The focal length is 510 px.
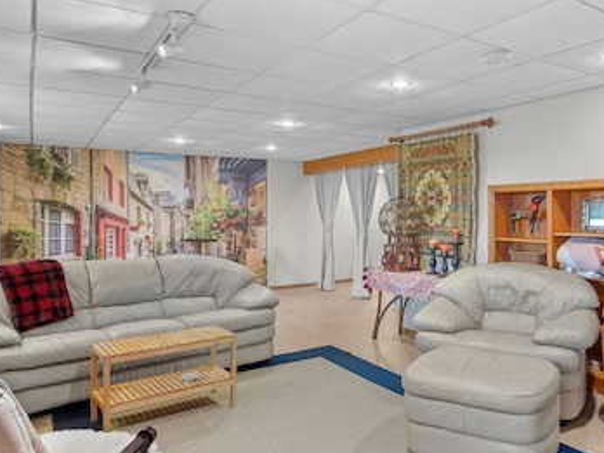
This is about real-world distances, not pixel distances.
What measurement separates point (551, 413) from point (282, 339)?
132 inches

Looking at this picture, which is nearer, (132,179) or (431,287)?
(431,287)

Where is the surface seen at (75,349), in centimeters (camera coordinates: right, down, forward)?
(-150, 84, 378)

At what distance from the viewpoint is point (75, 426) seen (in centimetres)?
351

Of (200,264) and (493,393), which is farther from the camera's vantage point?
(200,264)

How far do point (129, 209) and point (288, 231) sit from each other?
99.8 inches

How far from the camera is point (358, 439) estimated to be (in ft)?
9.89

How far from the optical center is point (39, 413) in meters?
3.74

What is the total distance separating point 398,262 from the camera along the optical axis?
17.3 ft

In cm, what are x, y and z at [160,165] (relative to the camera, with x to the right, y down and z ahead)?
(-202, -90, 791)

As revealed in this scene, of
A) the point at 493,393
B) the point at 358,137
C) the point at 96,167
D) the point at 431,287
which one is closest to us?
the point at 493,393

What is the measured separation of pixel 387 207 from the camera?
5528mm

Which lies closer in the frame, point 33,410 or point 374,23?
point 374,23

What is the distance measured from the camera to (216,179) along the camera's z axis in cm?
829

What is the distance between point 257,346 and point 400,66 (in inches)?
104

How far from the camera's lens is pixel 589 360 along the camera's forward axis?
3.58 m

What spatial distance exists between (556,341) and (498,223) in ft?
5.47

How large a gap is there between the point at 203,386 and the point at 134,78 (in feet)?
7.16

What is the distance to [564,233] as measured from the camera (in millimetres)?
3865

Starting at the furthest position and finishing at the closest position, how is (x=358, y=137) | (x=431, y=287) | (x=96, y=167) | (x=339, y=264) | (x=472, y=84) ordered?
(x=339, y=264)
(x=96, y=167)
(x=358, y=137)
(x=431, y=287)
(x=472, y=84)

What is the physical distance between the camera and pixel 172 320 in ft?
14.5

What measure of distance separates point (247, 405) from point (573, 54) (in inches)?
123

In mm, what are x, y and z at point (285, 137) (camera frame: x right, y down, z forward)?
(-167, -1097, 6413)
